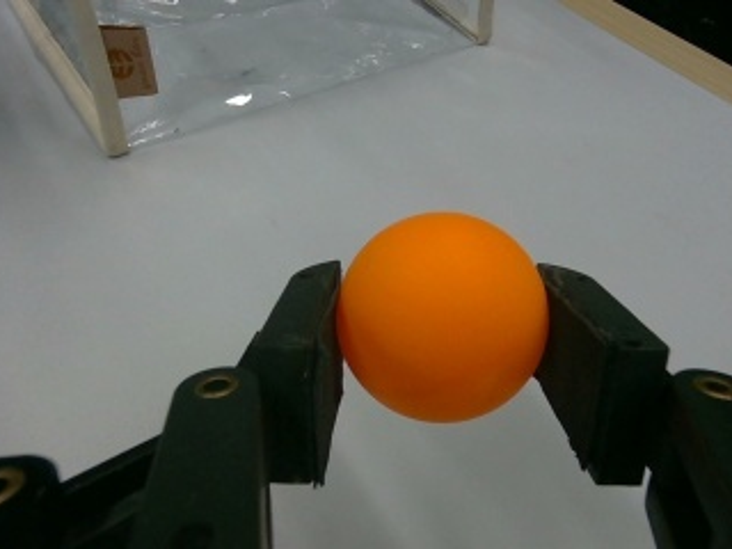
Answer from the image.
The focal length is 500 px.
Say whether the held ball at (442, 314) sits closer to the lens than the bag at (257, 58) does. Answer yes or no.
Yes.
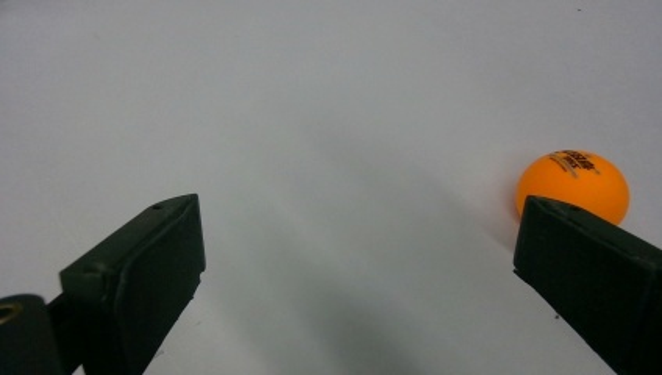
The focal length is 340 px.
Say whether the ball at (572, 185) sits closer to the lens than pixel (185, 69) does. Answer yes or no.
Yes.
